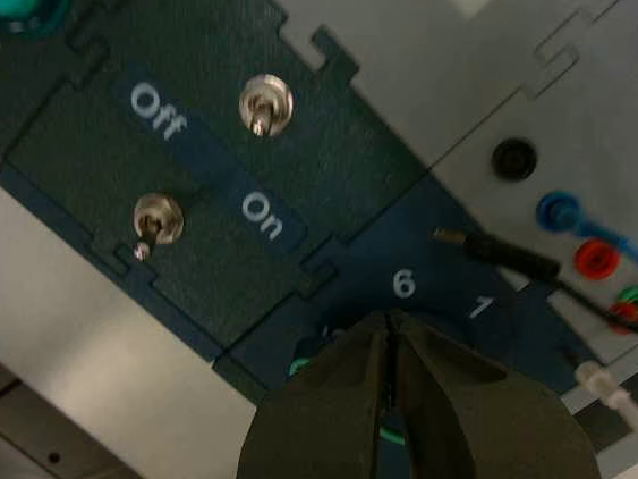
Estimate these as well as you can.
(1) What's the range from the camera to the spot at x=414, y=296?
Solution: 16.7 centimeters
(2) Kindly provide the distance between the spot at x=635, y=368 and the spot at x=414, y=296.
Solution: 8.7 centimeters
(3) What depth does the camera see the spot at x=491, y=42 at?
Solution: 13.7 centimeters
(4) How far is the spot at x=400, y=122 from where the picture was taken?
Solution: 14.8 centimeters
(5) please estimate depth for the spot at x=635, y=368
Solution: 16.6 centimeters
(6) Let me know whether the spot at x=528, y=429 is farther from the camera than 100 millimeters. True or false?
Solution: false
